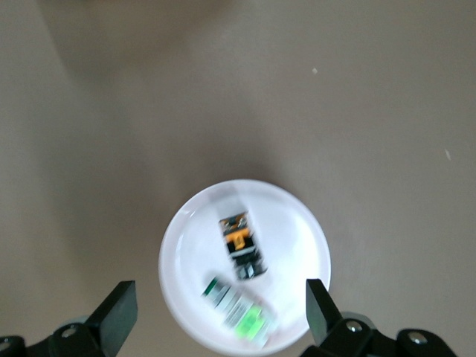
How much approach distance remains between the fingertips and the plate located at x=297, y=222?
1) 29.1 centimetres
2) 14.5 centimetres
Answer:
2
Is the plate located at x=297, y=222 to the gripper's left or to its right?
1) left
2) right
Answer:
2
